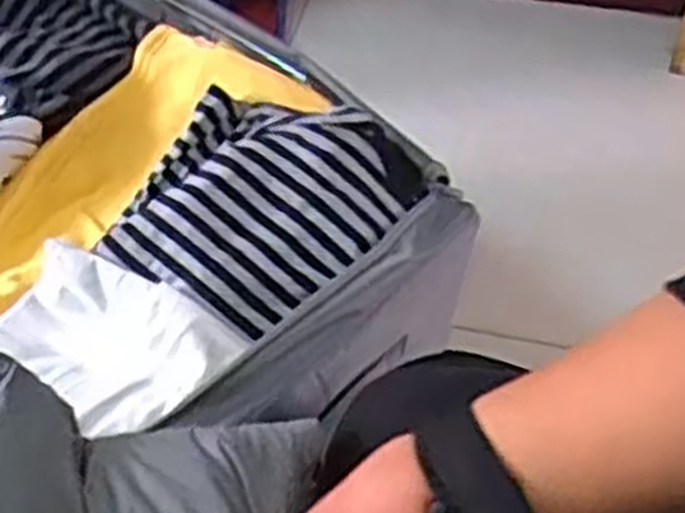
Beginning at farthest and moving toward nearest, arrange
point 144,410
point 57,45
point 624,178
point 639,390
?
point 624,178 > point 57,45 > point 144,410 > point 639,390

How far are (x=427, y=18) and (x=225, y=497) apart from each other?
1.126 metres

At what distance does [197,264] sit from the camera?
0.752 metres

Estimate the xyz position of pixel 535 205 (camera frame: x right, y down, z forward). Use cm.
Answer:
(27.2, -7.1, 146.0)

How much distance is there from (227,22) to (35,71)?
175mm

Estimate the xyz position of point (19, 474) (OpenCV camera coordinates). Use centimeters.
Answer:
(-15.5, 10.5, 47.6)

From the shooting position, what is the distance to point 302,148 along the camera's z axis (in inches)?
31.18

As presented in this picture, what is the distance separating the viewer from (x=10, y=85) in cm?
88.0

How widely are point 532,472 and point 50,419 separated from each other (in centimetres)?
27.3

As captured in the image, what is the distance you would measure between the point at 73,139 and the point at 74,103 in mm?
34

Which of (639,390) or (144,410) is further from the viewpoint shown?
(144,410)

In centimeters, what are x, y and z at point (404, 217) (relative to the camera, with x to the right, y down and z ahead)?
(4.7, -3.0, 78.7)

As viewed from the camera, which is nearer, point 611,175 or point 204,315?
point 204,315

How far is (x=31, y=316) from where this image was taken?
2.520ft

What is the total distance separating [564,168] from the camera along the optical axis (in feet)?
4.778

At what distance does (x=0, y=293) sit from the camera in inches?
31.09

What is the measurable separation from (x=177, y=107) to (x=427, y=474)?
1.930 feet

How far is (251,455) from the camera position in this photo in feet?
1.677

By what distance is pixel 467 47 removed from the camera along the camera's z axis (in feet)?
4.881

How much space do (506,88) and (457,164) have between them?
12.9cm

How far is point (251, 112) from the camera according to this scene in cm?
85.6

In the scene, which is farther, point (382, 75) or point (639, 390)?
point (382, 75)

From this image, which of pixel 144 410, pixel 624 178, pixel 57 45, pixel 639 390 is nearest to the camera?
pixel 639 390
